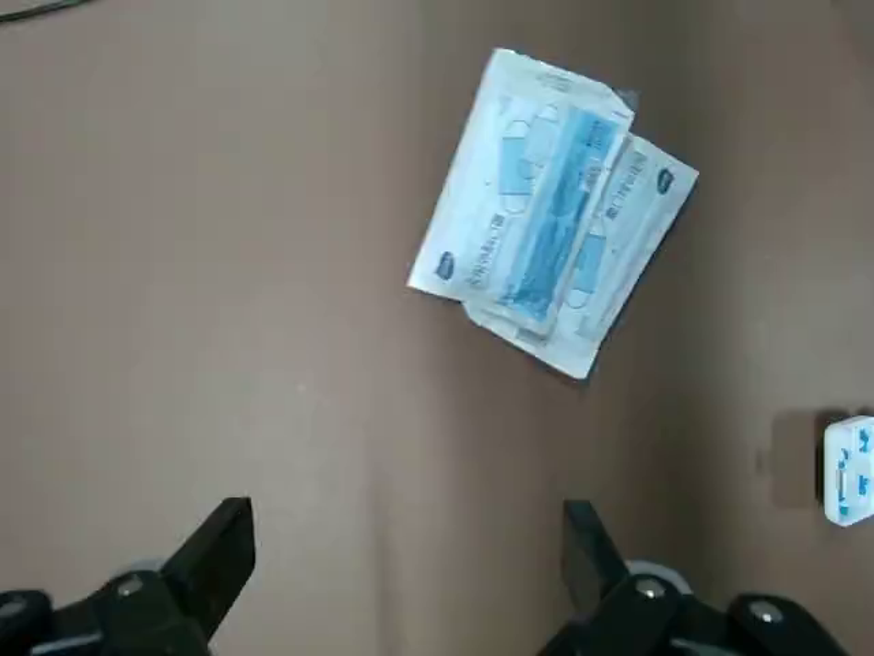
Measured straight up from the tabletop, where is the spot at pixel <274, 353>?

0.0 cm

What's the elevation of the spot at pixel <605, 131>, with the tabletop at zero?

2.5 cm

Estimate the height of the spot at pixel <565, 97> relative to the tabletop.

1.7 cm

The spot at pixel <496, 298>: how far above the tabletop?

2.1 cm

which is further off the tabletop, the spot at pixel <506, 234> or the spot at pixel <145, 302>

the spot at pixel <506, 234>

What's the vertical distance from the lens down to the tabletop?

53.5 cm

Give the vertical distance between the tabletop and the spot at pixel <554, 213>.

2.8 cm

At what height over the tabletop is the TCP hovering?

38.4 cm

